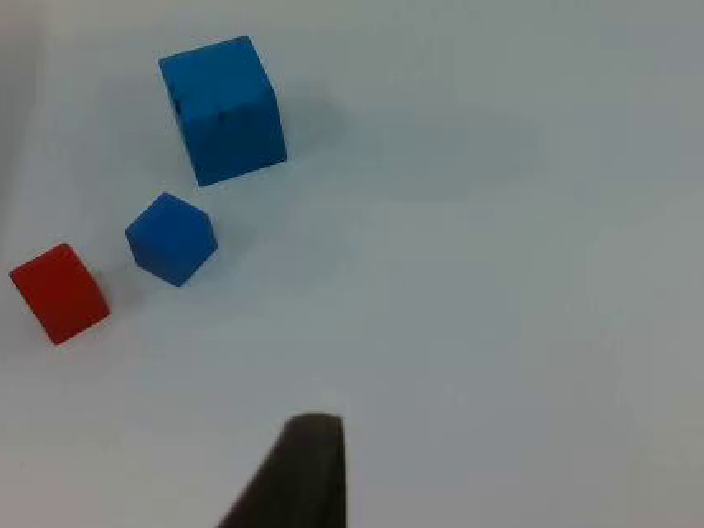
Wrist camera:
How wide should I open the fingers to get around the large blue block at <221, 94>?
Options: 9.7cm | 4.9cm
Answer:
4.9cm
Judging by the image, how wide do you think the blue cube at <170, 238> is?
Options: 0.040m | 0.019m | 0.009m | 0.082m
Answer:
0.040m
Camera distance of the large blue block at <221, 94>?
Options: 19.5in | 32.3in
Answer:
19.5in
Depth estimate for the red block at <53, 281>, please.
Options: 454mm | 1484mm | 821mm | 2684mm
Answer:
454mm
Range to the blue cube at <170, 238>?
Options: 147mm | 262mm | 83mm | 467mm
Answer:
467mm
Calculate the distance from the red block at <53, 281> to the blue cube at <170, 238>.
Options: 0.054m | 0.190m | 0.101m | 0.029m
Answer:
0.054m
